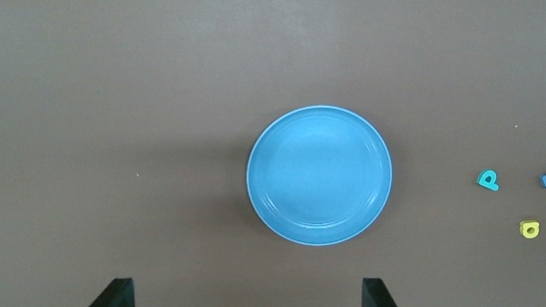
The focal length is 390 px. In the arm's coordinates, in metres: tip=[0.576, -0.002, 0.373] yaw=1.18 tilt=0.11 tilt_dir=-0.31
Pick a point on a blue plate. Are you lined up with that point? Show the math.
Blue plate: at (320, 166)
Spot straight below the gripper: (262, 134)
Gap right in the picture ≈ 0.078 m
Gap up in the picture ≈ -0.051 m
Picture right, in the arm's axes = (cos(yaw), sin(yaw)) = (cos(1.18), sin(1.18)) = (0.381, 0.925)
Picture up, in the arm's axes = (-sin(yaw), cos(yaw)) = (-0.925, 0.381)
Move = gap right · picture right + gap up · picture up = 0.078 · (0.381, 0.925) + (-0.051) · (-0.925, 0.381) = (0.077, 0.053) m
Target = tip + move = (0.576, -0.002) + (0.077, 0.053) = (0.653, 0.051) m
Length of the move = √(0.077² + 0.053²) = 0.093 m
Lined up (within 0.02 m)? 0.093 ≥ 0.02, so no
